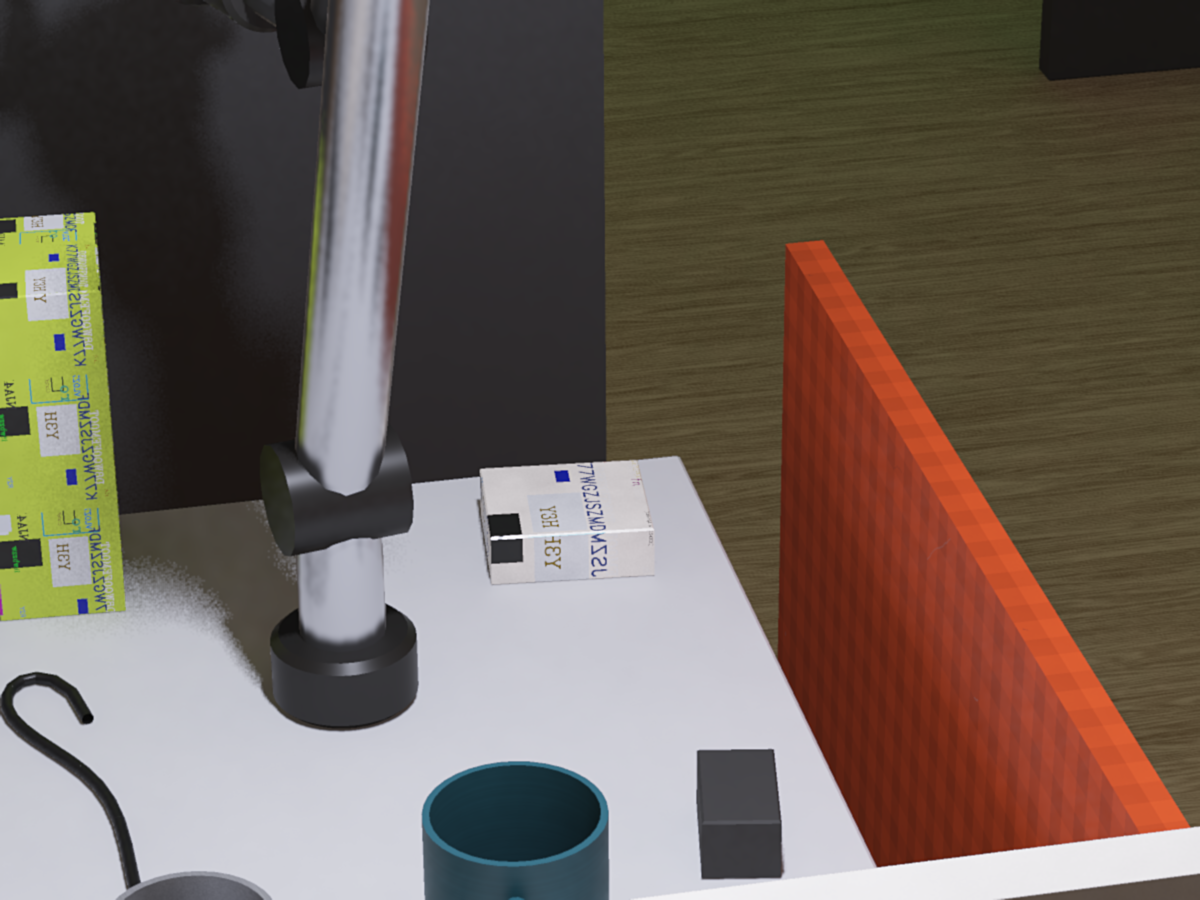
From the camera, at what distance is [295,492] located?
1.580 meters

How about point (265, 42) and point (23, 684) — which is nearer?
point (23, 684)

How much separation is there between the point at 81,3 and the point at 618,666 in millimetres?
518

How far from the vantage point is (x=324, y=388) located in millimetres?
1543

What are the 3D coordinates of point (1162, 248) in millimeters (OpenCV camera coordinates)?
(608, -218, 3855)

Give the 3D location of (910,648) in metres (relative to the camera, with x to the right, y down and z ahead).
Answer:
(0.146, 0.093, 1.673)

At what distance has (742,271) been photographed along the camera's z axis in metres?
3.811

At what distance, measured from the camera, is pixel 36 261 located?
167.8 cm

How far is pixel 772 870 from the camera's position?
1528mm

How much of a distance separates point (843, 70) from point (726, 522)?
1123mm

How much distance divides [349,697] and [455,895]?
25.9 centimetres

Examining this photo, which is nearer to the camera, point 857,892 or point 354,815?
point 857,892

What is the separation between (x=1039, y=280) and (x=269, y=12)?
7.316ft

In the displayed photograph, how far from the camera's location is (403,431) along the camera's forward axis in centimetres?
210.2

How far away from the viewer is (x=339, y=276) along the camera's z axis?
1495mm

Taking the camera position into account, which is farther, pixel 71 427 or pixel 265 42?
pixel 265 42

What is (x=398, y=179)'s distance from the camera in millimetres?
1463

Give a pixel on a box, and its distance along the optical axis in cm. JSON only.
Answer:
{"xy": [566, 522], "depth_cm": 175.1}
